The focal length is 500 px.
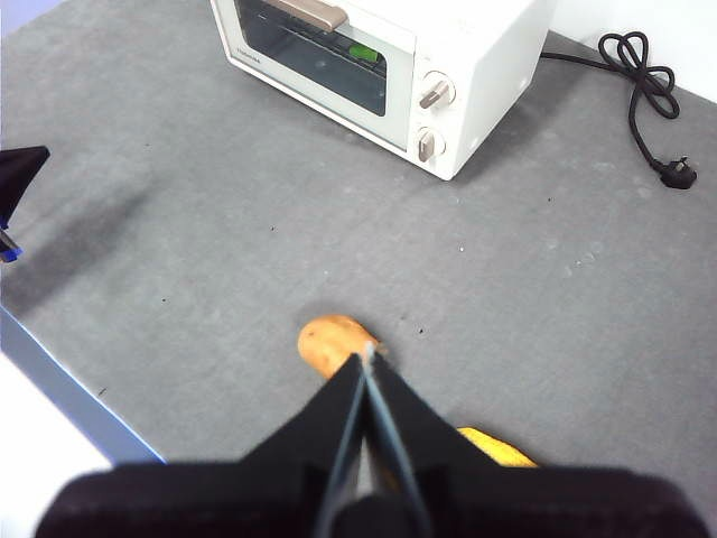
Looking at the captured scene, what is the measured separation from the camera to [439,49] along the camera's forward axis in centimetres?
46.6

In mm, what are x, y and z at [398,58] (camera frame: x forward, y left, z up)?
(505, -31, 208)

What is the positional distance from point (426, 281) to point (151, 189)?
354 millimetres

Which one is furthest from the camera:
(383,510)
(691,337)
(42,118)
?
(42,118)

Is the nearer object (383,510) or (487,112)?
(383,510)

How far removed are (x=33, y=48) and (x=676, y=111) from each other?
0.921 metres

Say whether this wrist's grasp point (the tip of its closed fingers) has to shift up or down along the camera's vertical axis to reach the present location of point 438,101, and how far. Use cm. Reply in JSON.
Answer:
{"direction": "up", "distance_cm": 19.3}

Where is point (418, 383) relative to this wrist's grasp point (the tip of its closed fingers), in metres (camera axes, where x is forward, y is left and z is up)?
(0.381, -0.052, -0.093)

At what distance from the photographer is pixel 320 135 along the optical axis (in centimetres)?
67.1

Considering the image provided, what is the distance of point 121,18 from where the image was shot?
30.57 inches

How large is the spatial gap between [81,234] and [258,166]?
8.70 inches

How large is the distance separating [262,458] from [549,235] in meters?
0.574

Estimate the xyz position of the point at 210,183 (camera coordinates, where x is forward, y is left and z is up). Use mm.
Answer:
(631, 196, 105)

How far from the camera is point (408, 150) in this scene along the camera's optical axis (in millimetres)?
601

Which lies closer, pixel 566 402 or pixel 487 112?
pixel 566 402

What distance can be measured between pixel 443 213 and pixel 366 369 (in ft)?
1.687

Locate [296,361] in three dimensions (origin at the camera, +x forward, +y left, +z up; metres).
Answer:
(0.524, 0.074, -0.098)

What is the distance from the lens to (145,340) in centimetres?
53.3

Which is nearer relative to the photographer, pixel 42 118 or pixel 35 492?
pixel 35 492

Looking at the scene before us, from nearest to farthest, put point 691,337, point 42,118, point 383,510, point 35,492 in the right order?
point 383,510, point 35,492, point 691,337, point 42,118

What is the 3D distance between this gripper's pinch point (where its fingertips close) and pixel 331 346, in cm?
35.1

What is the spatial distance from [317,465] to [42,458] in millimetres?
529

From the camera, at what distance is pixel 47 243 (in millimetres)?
586

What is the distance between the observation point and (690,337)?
1.773ft

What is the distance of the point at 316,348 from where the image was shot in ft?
1.595

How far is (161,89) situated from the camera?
0.706 m

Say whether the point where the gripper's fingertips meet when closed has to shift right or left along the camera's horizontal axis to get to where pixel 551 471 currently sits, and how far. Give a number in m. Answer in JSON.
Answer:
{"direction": "right", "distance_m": 0.021}
